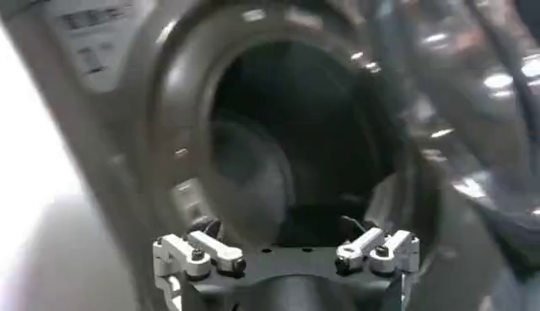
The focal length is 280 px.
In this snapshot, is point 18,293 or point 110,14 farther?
point 18,293

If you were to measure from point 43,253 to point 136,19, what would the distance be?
977mm

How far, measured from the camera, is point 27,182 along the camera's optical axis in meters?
1.013

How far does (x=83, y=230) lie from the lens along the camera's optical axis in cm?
105.4

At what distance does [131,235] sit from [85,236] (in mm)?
820

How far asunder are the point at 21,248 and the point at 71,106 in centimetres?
84.2

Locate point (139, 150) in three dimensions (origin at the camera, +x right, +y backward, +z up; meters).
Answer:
(-0.191, -0.405, 0.012)

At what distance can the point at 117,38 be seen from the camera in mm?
400

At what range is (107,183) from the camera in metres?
0.424

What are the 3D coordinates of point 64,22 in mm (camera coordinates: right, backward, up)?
(-297, -398, 197)

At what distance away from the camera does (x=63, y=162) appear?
1.112m

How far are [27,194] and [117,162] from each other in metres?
0.882

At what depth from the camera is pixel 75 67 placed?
410mm

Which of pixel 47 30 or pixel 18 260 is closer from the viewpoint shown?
pixel 47 30

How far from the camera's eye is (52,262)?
0.965 metres

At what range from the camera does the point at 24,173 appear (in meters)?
1.017

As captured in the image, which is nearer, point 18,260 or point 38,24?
point 38,24

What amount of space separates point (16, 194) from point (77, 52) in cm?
89.5

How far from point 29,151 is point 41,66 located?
0.860 metres

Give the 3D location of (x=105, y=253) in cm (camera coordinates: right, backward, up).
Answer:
(-64.3, -107.2, -36.7)

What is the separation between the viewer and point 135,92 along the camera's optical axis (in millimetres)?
399
